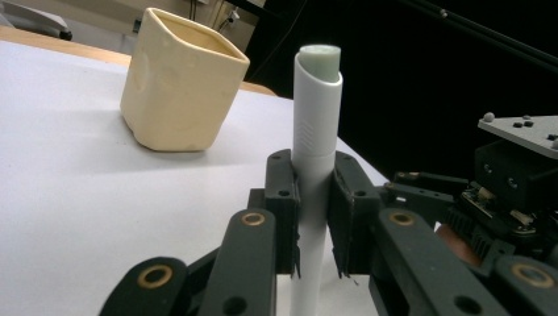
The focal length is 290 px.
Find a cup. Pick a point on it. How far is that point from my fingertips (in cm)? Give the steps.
Where the fingertips would meet: pixel (303, 177), depth ~ 11.4 cm
Cup: pixel (188, 65), depth ~ 22.5 cm
Forward = object depth - fingertip depth = 22.5 - 11.4 = 11.1 cm
Right of the fingertips ~ -8.1 cm
Down from the fingertips ~ -8.1 cm
Total distance = sqrt(forward**2 + right**2 + down**2) = sqrt(11.1**2 + (-8.1)**2 + (-8.1)**2) = 16.0 cm
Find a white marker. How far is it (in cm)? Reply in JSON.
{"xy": [319, 79], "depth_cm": 7.9}
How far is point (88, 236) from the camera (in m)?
0.176
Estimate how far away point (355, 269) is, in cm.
8.0
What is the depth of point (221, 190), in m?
0.275
